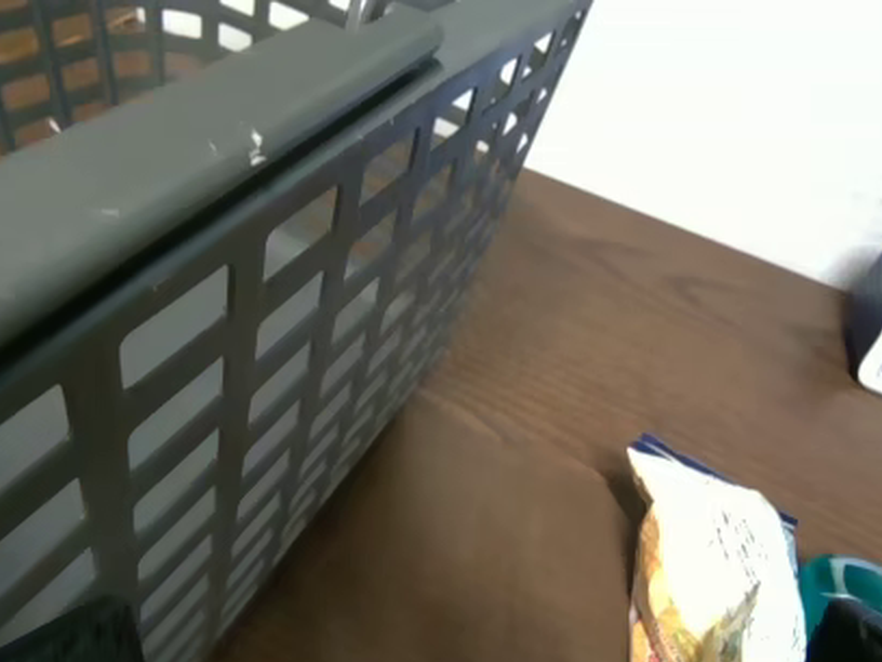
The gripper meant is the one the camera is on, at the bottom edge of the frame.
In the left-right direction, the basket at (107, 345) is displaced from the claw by 1.7 inches to the left.
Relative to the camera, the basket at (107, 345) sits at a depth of 3.3 inches.
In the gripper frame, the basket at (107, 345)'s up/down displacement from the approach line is 1.6 inches up.
